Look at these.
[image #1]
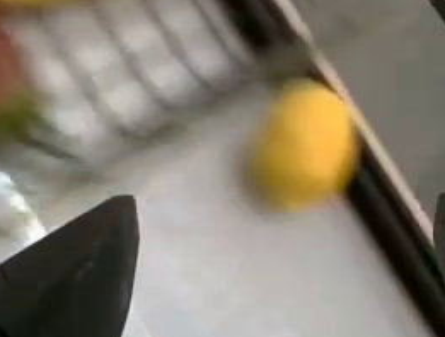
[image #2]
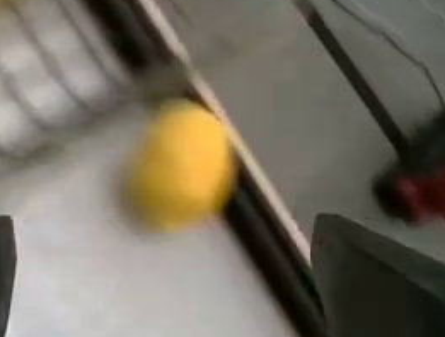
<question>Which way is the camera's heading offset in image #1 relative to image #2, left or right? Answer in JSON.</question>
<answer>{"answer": "left"}</answer>
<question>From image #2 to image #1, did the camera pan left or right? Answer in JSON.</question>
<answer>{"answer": "left"}</answer>
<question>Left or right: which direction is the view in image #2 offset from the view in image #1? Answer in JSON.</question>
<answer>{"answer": "right"}</answer>
